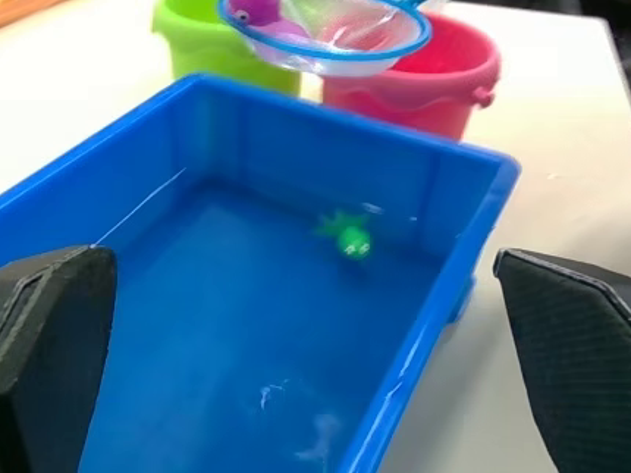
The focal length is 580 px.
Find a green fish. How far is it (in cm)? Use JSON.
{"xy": [349, 234], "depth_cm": 31.7}
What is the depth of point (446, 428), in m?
0.247
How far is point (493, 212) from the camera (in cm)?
24.4
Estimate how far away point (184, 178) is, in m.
0.342
